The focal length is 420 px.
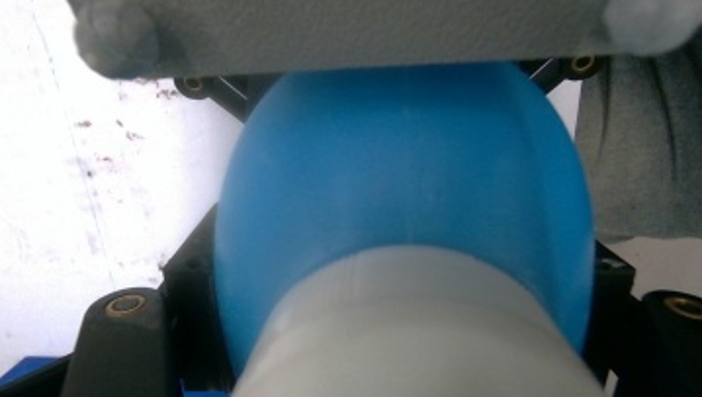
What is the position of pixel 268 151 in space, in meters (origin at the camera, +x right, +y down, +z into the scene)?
(-0.016, -0.009, 0.084)

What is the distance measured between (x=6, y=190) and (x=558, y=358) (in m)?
0.335

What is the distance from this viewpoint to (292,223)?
80mm

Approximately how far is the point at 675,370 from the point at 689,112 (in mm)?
345

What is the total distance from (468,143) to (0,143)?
0.306m

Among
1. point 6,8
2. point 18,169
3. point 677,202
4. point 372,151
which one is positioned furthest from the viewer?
point 677,202

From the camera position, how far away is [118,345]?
0.071 meters

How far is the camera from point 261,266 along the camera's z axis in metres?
0.082

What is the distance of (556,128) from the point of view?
3.38 inches

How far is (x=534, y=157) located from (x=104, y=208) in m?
0.273

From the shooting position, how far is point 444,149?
7.7cm

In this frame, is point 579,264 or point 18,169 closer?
point 579,264

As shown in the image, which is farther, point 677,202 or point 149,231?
point 677,202

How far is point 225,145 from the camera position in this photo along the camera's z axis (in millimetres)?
252

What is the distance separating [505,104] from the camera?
0.082m

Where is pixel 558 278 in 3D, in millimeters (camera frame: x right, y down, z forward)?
(39, 15, 80)

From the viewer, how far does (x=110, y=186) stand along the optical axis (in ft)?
0.870

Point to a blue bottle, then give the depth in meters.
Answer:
(405, 218), 0.075 meters
